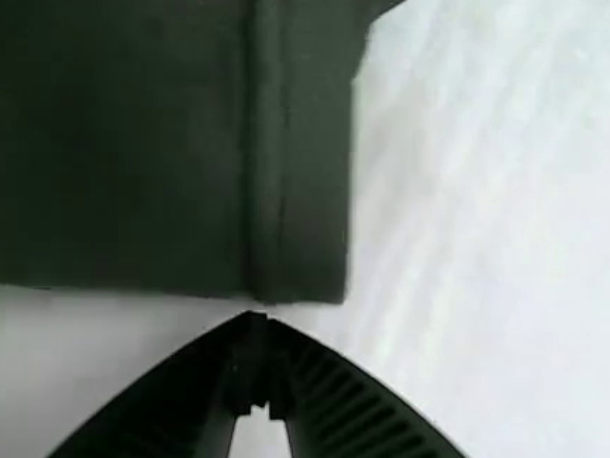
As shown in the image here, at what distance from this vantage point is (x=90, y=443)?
3.60 inches

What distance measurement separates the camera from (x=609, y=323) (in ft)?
0.451

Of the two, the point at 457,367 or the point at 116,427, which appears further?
the point at 457,367

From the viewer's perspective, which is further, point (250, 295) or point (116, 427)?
point (250, 295)

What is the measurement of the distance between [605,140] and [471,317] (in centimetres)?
4.7

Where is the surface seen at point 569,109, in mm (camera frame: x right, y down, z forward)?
(56, -25, 137)

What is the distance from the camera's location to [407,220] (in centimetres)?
14.1

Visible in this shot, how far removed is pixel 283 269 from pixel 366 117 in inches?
1.52

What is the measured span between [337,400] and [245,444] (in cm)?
5.1

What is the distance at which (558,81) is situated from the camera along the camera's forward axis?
0.451 feet

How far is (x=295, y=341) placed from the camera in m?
0.124

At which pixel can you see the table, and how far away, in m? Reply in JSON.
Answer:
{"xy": [581, 257], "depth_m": 0.138}

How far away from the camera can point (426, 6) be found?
0.141 metres

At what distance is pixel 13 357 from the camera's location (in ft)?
0.500

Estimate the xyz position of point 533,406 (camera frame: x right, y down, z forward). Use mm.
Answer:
(50, 39, 139)

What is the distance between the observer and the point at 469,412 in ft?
0.462

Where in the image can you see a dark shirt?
(88, 88)
